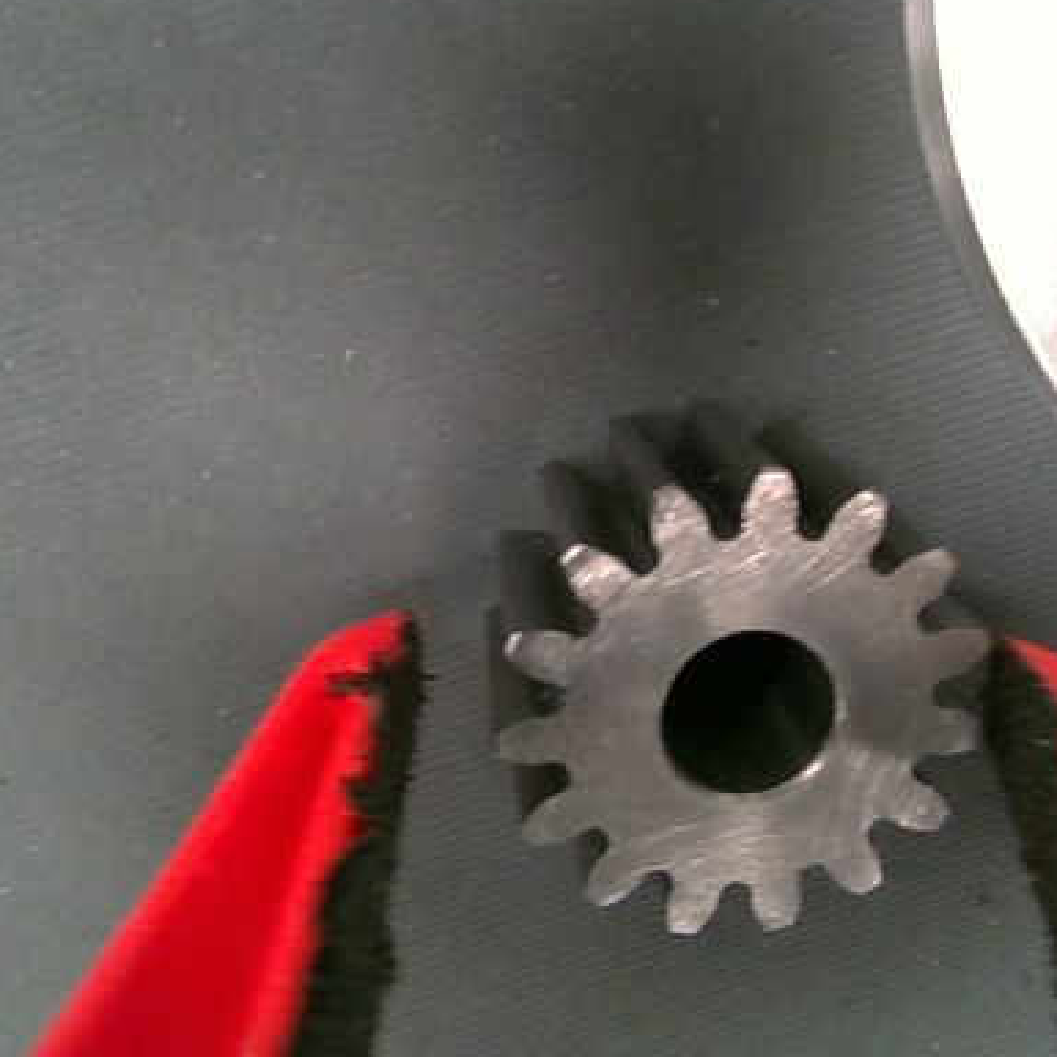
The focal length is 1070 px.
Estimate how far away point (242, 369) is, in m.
0.099
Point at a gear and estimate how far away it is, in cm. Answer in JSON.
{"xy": [748, 715], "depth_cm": 9.6}
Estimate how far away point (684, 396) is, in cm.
10.4
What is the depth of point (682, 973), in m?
0.120
